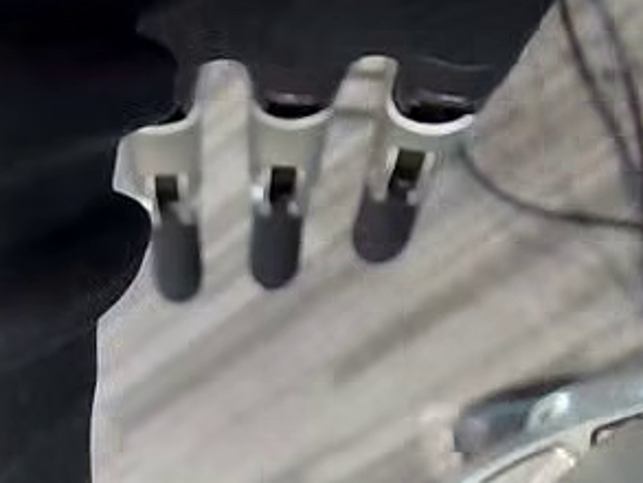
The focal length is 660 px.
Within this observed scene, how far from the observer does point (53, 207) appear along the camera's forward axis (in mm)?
54

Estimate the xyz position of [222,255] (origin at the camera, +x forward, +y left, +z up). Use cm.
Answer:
(63.7, 9.5, -1.2)

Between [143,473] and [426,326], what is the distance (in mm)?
311

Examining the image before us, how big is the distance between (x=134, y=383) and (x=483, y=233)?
0.354m

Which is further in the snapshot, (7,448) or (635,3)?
(635,3)

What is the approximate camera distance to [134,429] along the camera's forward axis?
24.83 inches

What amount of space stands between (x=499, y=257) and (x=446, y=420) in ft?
0.466

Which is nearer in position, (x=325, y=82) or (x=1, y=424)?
(x=1, y=424)

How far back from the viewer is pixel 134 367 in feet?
2.099

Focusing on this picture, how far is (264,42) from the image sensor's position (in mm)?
87

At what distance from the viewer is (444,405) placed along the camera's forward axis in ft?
1.863

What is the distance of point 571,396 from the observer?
549 mm

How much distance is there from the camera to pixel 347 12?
8.4cm

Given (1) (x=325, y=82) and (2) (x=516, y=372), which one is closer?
(1) (x=325, y=82)

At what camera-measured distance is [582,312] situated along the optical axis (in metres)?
0.556

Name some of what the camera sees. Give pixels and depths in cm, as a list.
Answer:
- floor [222,481]: 60.4 cm

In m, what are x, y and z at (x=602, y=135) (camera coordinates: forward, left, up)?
(0.573, -0.216, 0.079)

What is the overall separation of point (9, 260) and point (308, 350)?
559mm
